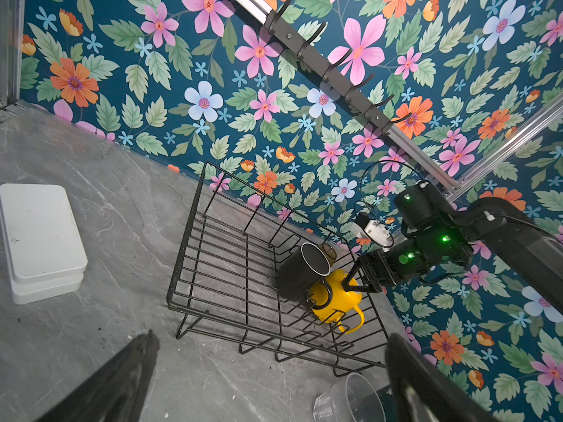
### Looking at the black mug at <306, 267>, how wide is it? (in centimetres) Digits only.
7.3

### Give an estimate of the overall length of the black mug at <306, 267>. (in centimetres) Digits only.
12.6

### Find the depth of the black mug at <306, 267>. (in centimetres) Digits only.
47.2

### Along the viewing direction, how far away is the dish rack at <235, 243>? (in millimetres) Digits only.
572

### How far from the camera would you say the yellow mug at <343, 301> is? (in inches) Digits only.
19.5

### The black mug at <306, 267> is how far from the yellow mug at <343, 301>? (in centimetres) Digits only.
11.2

